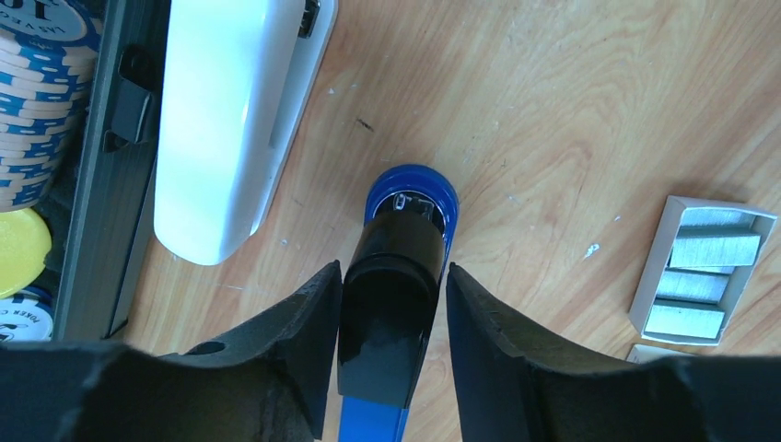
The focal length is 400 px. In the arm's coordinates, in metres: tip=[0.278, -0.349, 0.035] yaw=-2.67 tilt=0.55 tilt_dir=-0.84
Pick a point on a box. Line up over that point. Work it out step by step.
Box: pixel (690, 214)
Spot straight below the gripper: (393, 271)
Error right in the image: about 0.103 m
Error up in the image: about 0.025 m
Image right, in the arm's axes = (cos(yaw), sin(yaw)) = (cos(-2.67), sin(-2.67)) = (-0.891, -0.454)
Image up, in the arm's axes = (-sin(yaw), cos(yaw)) = (0.454, -0.891)
Move = error right * image right + error up * image up = 0.103 * (-0.891, -0.454) + 0.025 * (0.454, -0.891) = (-0.080, -0.069) m
Goal = tip + move = (0.278, -0.349) + (-0.080, -0.069) = (0.198, -0.418) m
Distance to move = sqrt((-0.080)^2 + (-0.069)^2) = 0.106 m
Already lined up (within 0.02 m)? 0.106 >= 0.02, so no
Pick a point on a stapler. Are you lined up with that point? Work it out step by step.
Stapler: pixel (245, 50)
Spot straight below the gripper: (393, 271)
Error right in the image: about -0.034 m
Error up in the image: about 0.075 m
Image right, in the arm's axes = (cos(yaw), sin(yaw)) = (cos(-2.67), sin(-2.67)) = (-0.891, -0.454)
Image up, in the arm's axes = (-sin(yaw), cos(yaw)) = (0.454, -0.891)
Move = error right * image right + error up * image up = -0.034 * (-0.891, -0.454) + 0.075 * (0.454, -0.891) = (0.064, -0.051) m
Goal = tip + move = (0.278, -0.349) + (0.064, -0.051) = (0.342, -0.400) m
Distance to move = sqrt(0.064^2 + (-0.051)^2) = 0.082 m
Lined up (within 0.02 m)? 0.082 >= 0.02, so no
